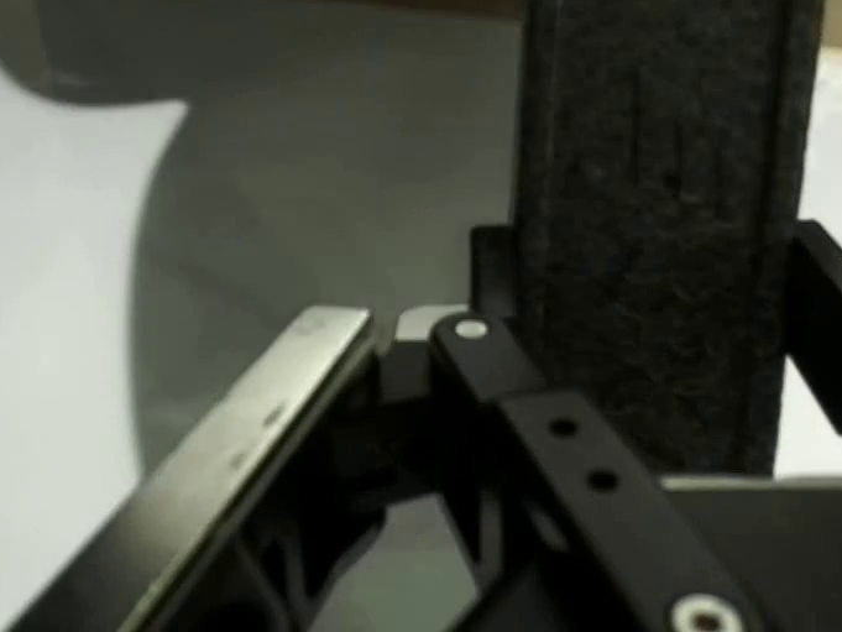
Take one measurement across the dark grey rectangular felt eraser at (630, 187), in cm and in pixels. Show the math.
Actual span ≈ 4.9 cm
Edges: (514, 174), (798, 206)
Apparent span = √((798 − 514)² + (206 − 174)²) = 286 px
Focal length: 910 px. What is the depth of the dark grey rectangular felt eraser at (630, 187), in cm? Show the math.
Depth = focal length × actual span ÷ apparent span = 910 × 4.9 ÷ 286 = 15.6 cm
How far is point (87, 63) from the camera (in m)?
0.43
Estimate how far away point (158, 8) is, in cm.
47.6
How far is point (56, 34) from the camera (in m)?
0.45
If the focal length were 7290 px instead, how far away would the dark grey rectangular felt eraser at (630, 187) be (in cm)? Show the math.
Depth = focal length × actual span ÷ apparent span = 7290 × 4.9 ÷ 286 = 124.9 cm
